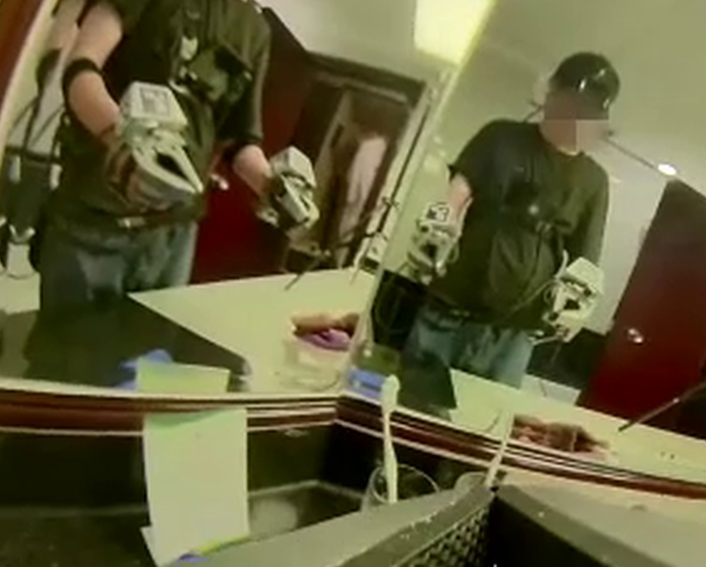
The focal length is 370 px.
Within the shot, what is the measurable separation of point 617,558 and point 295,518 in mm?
436

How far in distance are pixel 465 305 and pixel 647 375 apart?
4.575ft

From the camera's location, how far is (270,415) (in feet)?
1.340

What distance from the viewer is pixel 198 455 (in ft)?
1.063

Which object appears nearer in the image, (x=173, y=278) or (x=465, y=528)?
(x=465, y=528)

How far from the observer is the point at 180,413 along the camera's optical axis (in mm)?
323

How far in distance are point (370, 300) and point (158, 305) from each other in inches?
25.83

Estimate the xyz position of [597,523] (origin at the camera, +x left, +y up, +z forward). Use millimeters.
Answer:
(-52, -56, 64)

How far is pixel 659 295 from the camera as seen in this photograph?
149.7 centimetres

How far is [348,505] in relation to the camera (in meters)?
0.443

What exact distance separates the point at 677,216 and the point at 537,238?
126.3 centimetres

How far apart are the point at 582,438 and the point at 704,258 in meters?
1.805

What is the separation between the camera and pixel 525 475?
1.377 ft

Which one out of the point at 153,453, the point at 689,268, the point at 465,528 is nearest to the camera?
the point at 465,528

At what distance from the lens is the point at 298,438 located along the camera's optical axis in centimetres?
43.7

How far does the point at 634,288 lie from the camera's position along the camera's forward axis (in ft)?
5.006

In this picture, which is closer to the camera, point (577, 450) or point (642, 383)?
point (577, 450)

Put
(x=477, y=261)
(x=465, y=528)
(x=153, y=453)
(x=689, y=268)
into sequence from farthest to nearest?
1. (x=689, y=268)
2. (x=477, y=261)
3. (x=153, y=453)
4. (x=465, y=528)

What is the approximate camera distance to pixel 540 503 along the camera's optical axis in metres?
0.082

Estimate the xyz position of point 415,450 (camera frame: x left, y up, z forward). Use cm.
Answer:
(-6.8, -20.8, 44.2)

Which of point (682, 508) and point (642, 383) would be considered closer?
point (682, 508)

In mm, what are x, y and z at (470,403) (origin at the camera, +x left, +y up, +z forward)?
(-270, -293, 851)

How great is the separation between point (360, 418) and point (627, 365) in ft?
5.878
